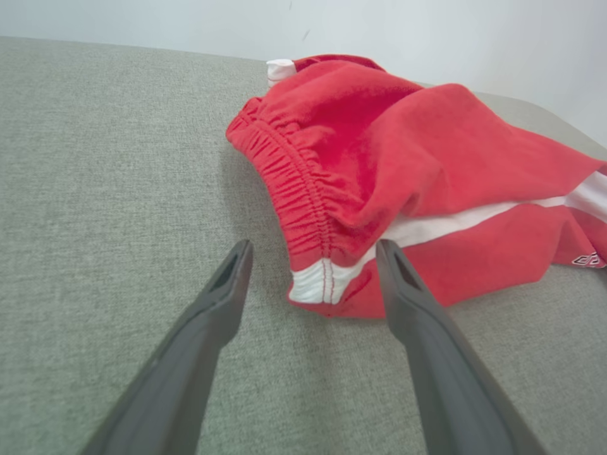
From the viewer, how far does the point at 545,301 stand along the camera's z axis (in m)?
0.183

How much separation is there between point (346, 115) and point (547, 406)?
175 mm

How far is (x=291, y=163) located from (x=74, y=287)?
0.329 ft

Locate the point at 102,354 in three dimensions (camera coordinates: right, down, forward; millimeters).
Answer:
(-74, 47, 109)

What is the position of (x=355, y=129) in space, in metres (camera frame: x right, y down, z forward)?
(0.025, -0.048, 0.149)

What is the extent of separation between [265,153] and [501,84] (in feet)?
2.693

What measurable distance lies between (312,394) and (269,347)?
2.6cm

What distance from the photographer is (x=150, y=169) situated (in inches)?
6.73

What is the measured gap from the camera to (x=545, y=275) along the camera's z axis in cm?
19.9

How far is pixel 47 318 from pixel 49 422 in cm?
3.7

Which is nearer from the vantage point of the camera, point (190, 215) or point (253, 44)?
point (190, 215)

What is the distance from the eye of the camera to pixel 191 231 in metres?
0.150

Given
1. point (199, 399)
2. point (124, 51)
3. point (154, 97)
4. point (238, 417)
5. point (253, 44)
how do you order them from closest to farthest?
point (199, 399) < point (238, 417) < point (154, 97) < point (124, 51) < point (253, 44)

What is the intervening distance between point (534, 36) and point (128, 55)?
80.3cm

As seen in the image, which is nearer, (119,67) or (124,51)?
(119,67)

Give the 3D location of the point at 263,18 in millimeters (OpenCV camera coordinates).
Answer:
(-62, -327, 483)

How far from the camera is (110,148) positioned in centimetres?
17.5

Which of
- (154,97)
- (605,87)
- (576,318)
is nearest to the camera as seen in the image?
(576,318)

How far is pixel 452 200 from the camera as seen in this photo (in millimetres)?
151

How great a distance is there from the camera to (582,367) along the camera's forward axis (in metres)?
0.159

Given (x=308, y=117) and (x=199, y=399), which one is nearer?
(x=199, y=399)

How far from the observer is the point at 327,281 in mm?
115

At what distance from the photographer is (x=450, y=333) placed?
6.7 centimetres
